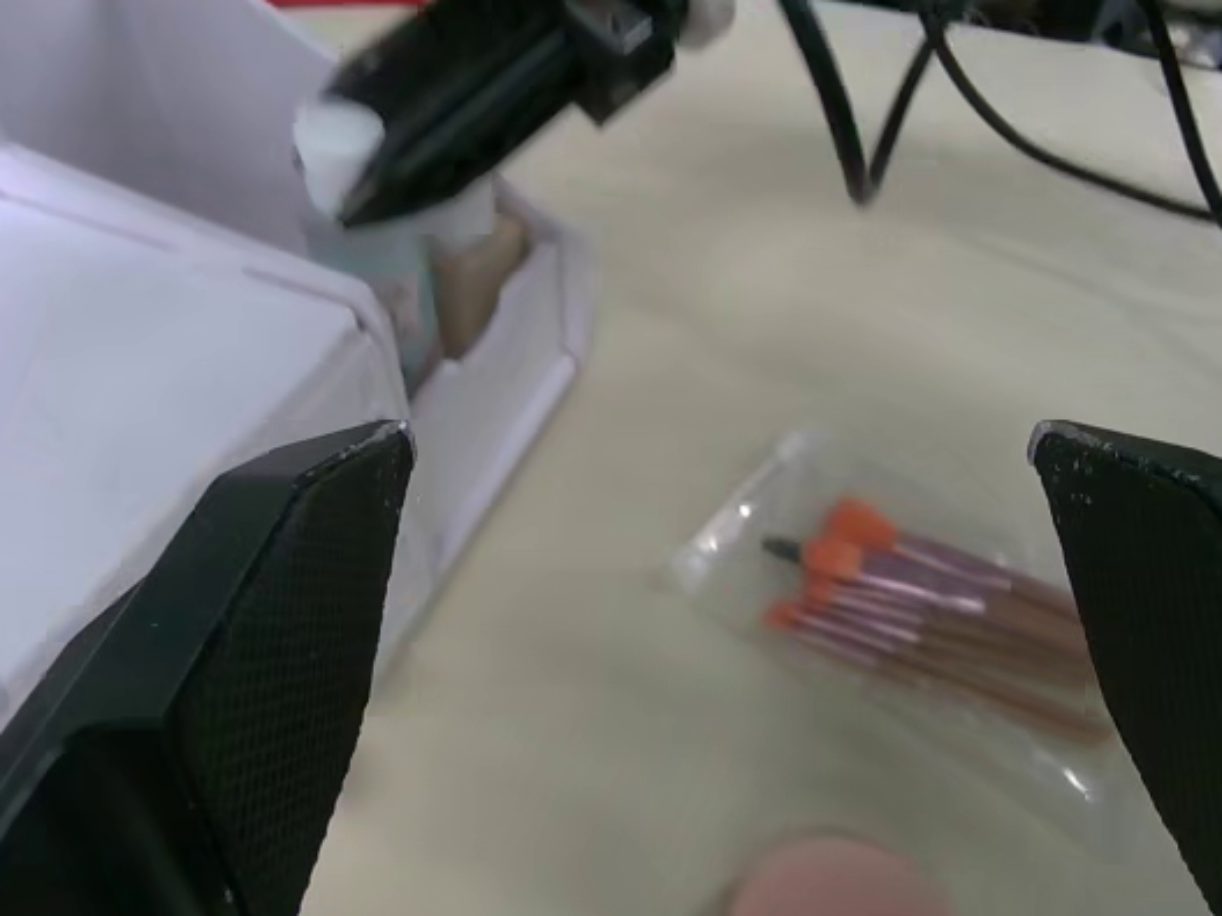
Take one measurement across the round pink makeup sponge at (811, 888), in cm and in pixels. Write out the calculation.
Real size ≈ 5.1 cm
Endpoints: (738, 888), (935, 888)
Apparent size = 935 - 738 = 197 px
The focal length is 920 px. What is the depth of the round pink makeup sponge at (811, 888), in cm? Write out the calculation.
Distance = focal length · real size / apparent size = 920 · 5.1 / 197 = 23.8 cm
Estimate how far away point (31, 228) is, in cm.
23.5
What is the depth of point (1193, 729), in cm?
7.3
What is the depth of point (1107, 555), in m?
0.086
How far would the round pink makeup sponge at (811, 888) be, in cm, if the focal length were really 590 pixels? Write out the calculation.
Distance = focal length · real size / apparent size = 590 · 5.1 / 197 = 15.3 cm
